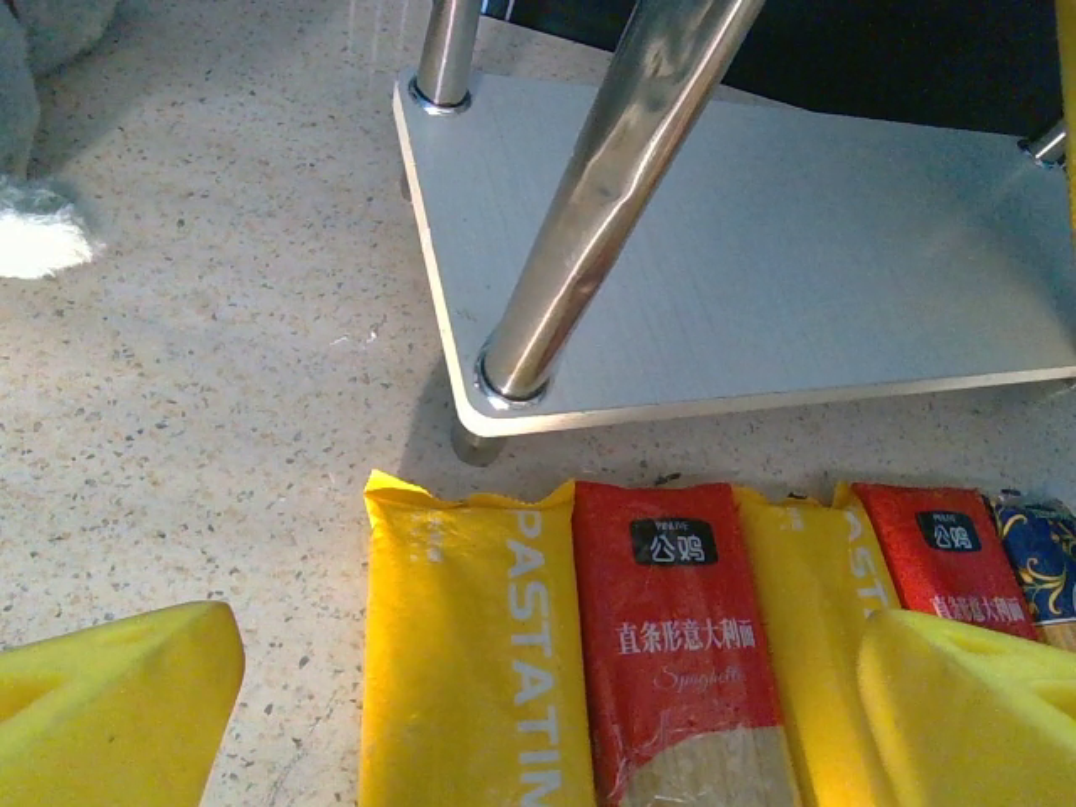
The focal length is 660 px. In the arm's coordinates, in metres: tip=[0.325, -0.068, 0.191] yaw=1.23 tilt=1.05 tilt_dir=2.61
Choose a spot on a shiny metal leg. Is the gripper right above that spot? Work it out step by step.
Shiny metal leg: at (622, 184)
Going straight down, the gripper lands at: (398, 732)
Offset right in the picture ≈ 0.019 m
Offset up in the picture ≈ 0.107 m
Picture right, in the arm's axes = (cos(yaw), sin(yaw)) = (cos(1.23), sin(1.23)) = (0.334, 0.942)
Picture up, in the arm's axes = (-sin(yaw), cos(yaw)) = (-0.942, 0.334)
Move = offset right × picture right + offset up × picture up = 0.019 × (0.334, 0.942) + 0.107 × (-0.942, 0.334) = (-0.094, 0.054) m
Target = tip + move = (0.325, -0.068) + (-0.094, 0.054) = (0.231, -0.014) m
Length of the move = √((-0.094)² + 0.054²) = 0.108 m
Lined up (within 0.02 m)? 0.108 ≥ 0.02, so no
